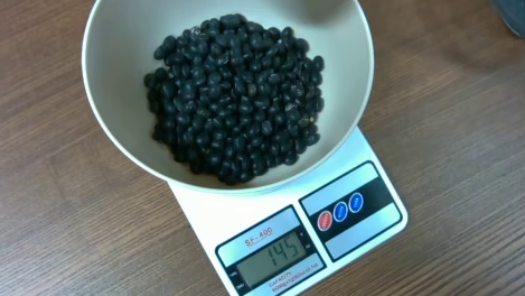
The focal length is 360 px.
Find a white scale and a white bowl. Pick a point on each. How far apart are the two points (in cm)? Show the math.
White scale: pixel (282, 237), depth: about 27.7 cm
White bowl: pixel (133, 20), depth: about 23.5 cm
Offset across the image: about 17.4 cm
Depth offset = 27.7 - 23.5 = 4.2 cm
Straight-line distance = sqrt(offset across the image^2 + depth offset^2) = sqrt(17.4^2 + 4.2^2) = 17.9 cm
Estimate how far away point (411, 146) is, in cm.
31.8
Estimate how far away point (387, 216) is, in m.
0.29
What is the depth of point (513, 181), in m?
0.32
